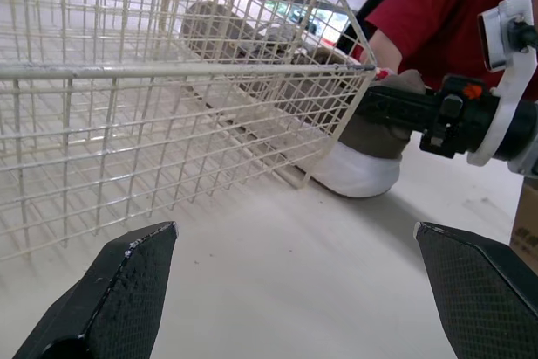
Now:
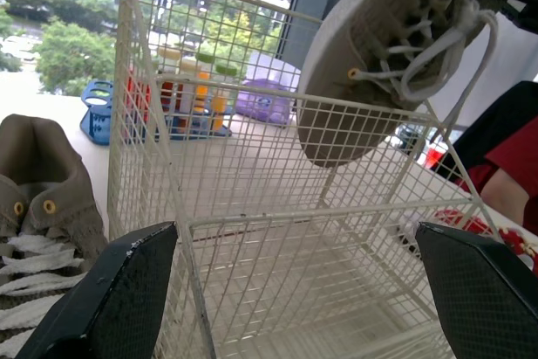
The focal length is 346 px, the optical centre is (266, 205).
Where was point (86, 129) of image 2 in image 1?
out of view
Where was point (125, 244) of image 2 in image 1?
on the gripper
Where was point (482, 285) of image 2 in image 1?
on the gripper
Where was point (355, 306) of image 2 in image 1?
[204, 143]
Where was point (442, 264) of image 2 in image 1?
on the gripper
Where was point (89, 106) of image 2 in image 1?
out of view
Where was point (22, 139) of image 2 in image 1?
out of view
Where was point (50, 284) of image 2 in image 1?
out of view
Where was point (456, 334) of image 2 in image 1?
on the gripper
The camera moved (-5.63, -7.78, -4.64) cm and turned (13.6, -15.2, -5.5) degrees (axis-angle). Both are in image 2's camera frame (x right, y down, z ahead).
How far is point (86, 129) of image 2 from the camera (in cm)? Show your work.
In image 1: out of view, so can't triangulate
Depth ~ 42.1 cm
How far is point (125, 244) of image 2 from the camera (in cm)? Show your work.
In image 1: it moves with the camera, so can't triangulate
Depth ~ 7.4 cm
